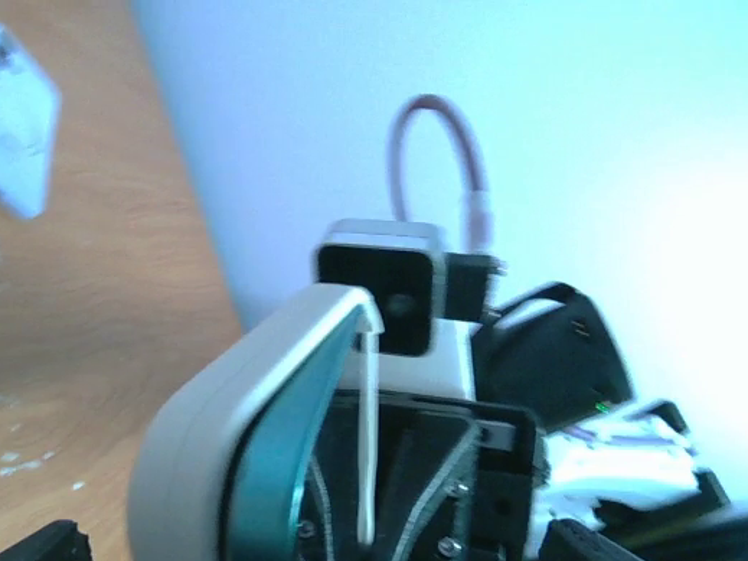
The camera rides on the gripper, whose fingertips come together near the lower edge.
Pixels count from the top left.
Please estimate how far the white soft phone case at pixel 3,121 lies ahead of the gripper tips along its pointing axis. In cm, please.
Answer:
35.7
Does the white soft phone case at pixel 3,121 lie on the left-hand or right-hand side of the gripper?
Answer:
left
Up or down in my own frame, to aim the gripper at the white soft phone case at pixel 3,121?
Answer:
up
